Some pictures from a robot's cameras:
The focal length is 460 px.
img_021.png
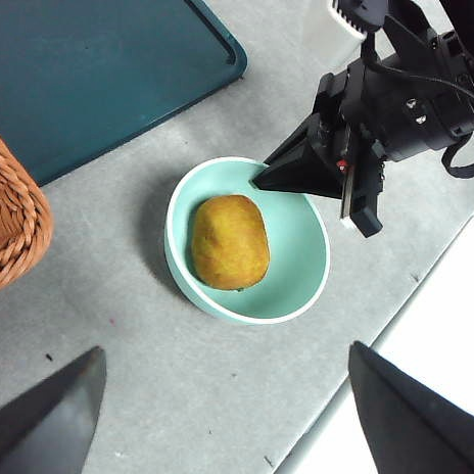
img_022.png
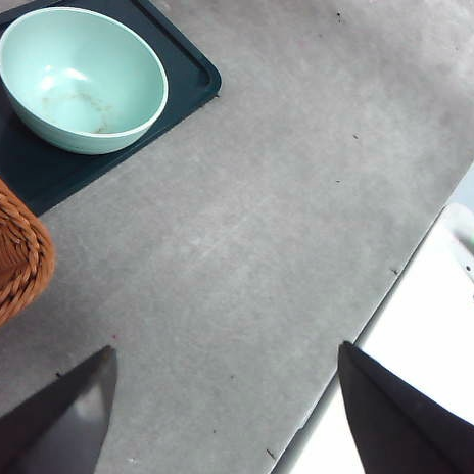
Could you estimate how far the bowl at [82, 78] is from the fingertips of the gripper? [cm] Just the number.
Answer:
34.8
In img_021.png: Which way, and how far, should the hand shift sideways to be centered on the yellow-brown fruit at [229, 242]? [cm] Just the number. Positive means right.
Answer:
-0.1
